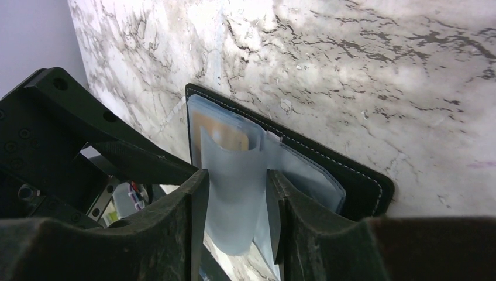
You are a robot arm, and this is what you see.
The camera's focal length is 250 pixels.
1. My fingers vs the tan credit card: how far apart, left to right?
Left by 0.6 centimeters
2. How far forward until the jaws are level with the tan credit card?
2.3 centimeters
